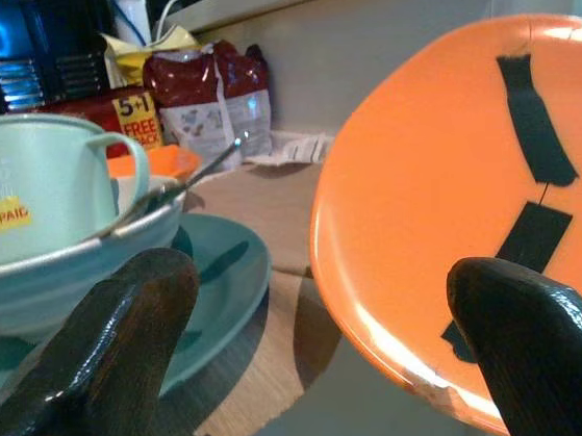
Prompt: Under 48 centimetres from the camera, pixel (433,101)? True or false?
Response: true

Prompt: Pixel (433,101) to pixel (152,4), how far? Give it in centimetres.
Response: I get 75.6 centimetres.

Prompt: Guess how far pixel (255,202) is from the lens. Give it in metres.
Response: Approximately 0.448 metres.

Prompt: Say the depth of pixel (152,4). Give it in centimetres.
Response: About 80.8 centimetres from the camera.

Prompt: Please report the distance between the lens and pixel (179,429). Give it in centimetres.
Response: The camera is 18.7 centimetres from pixel (179,429).

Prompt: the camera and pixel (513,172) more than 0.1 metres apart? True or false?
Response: true

